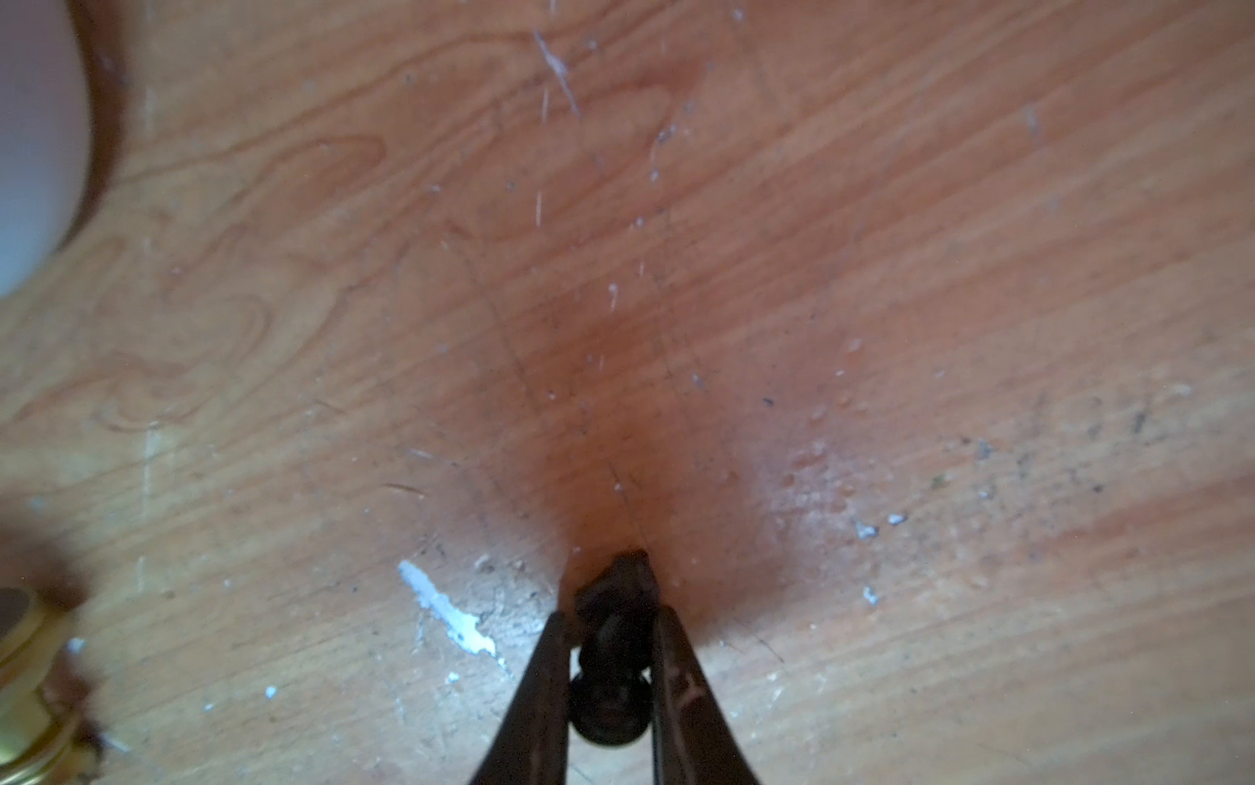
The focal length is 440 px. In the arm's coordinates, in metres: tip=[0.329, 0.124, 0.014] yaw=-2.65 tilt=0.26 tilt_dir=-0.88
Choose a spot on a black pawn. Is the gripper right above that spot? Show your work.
Black pawn: pixel (606, 710)
Going straight down, the gripper lands at: (616, 634)
Gap right in the image ≈ -0.002 m
Gap up in the image ≈ -0.007 m
Image right, in the arm's axes = (cos(yaw), sin(yaw)) = (cos(-2.65), sin(-2.65)) = (-0.882, -0.472)
Image up, in the arm's axes = (-sin(yaw), cos(yaw)) = (0.472, -0.882)
Move = gap right × image right + gap up × image up = -0.002 × (-0.882, -0.472) + (-0.007) × (0.472, -0.882) = (-0.002, 0.007) m
Target = tip + move = (0.329, 0.124) + (-0.002, 0.007) = (0.327, 0.131) m
Distance to move = √((-0.002)² + 0.007²) = 0.007 m
Lined up (within 0.02 m)? 0.007 < 0.02, so yes
